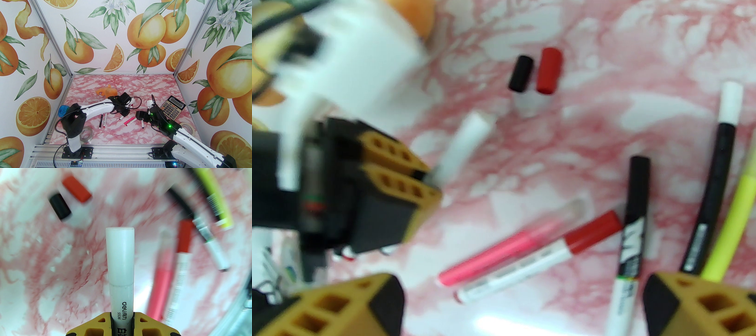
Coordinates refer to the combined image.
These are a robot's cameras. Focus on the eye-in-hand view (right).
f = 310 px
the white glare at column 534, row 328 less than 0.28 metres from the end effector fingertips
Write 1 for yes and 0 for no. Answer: 1
